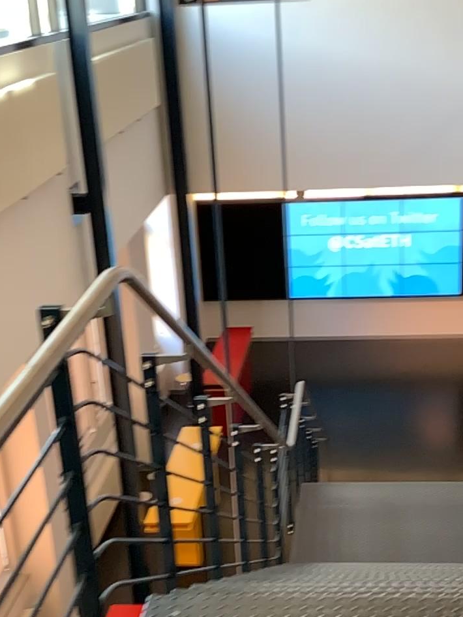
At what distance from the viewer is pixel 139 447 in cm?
325

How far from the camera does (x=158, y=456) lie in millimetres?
3431

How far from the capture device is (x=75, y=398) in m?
2.48

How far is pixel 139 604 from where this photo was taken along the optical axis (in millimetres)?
2947

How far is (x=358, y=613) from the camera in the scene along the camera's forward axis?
2697 millimetres

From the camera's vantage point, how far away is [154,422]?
11.1ft
